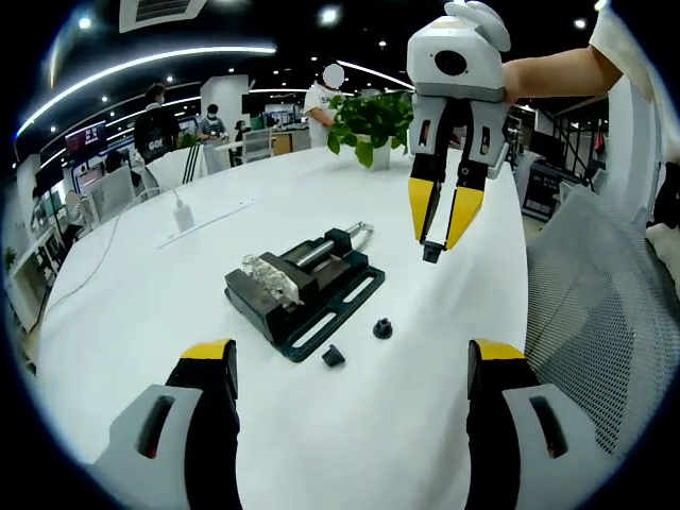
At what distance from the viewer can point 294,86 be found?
480.8 cm

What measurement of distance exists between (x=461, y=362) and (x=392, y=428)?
0.085 meters

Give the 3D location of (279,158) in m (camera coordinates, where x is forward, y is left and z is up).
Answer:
(1.077, 0.356, 0.471)

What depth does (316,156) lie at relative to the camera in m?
1.064

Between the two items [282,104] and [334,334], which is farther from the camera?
[282,104]

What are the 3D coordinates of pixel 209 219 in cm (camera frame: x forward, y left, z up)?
(43.8, 31.2, 6.6)

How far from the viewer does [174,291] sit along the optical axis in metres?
0.239

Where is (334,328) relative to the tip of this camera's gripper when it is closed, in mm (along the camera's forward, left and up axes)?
(86, 16, -16)

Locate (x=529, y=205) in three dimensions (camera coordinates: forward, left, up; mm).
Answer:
(1926, -2081, 495)

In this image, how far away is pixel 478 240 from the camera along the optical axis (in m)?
0.343

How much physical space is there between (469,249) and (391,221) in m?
0.148

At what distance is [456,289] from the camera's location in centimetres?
24.6

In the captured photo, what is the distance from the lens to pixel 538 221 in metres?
1.911

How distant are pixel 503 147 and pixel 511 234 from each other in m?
0.323

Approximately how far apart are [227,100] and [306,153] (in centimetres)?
500.2

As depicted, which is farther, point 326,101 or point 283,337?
point 326,101

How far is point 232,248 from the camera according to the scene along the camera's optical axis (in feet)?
1.093

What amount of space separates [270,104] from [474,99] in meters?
6.278

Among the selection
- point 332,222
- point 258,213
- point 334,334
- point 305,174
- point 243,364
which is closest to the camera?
point 243,364

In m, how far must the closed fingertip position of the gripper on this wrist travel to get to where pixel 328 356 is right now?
0.063

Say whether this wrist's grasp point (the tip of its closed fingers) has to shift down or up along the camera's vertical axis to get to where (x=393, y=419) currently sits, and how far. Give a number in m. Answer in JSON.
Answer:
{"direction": "down", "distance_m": 0.066}

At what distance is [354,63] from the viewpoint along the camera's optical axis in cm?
418.4

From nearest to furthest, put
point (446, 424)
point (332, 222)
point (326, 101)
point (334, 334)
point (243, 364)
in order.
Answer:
point (446, 424)
point (243, 364)
point (334, 334)
point (332, 222)
point (326, 101)

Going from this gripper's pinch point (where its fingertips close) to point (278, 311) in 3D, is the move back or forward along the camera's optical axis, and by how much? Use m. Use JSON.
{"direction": "forward", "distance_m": 0.060}

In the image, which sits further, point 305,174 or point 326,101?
point 326,101

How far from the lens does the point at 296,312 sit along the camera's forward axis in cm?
19.5

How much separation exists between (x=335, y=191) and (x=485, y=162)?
1.475ft
